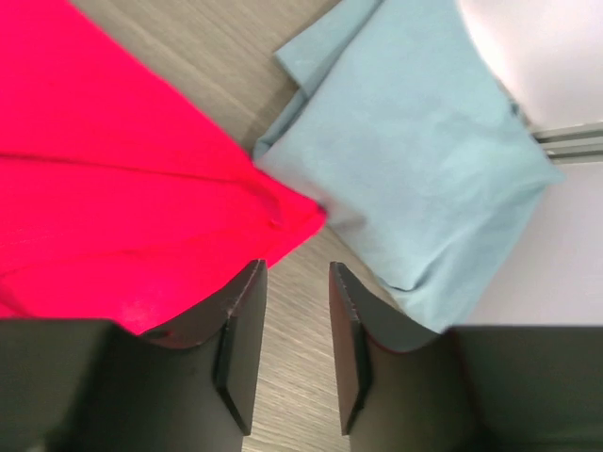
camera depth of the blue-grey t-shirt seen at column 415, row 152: 29 cm.
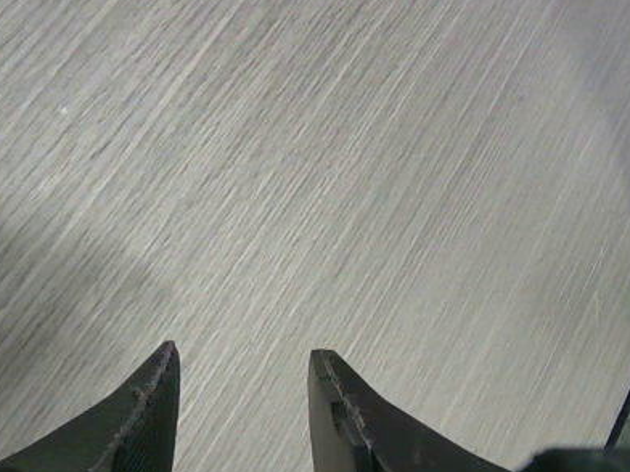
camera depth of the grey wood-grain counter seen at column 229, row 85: 19 cm.
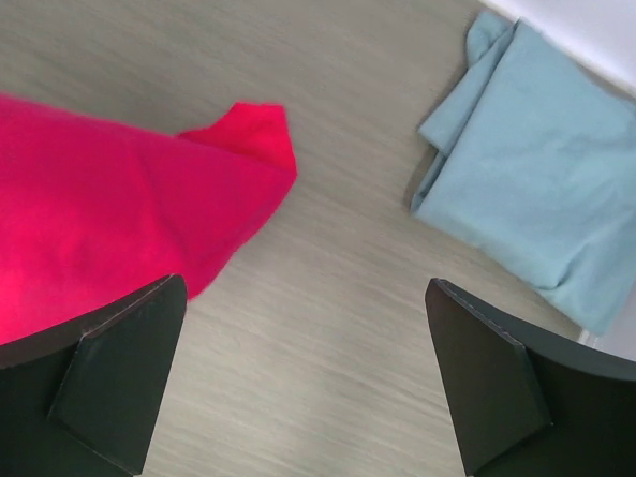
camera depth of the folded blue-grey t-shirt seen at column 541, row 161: 42 cm.
